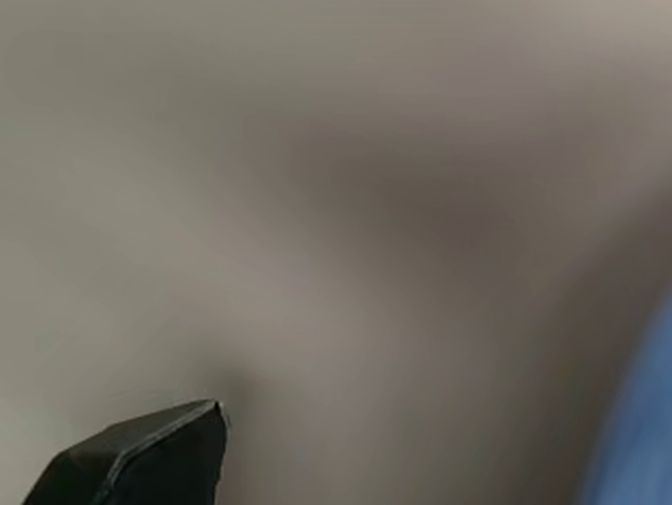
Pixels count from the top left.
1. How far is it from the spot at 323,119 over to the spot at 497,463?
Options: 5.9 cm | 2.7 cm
5.9 cm
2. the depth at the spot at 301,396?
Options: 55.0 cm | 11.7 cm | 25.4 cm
11.7 cm
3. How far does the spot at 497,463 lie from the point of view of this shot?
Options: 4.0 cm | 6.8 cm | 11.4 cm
11.4 cm
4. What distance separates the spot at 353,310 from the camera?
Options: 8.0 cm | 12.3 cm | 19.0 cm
12.3 cm
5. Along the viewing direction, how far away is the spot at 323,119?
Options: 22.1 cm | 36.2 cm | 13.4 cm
13.4 cm
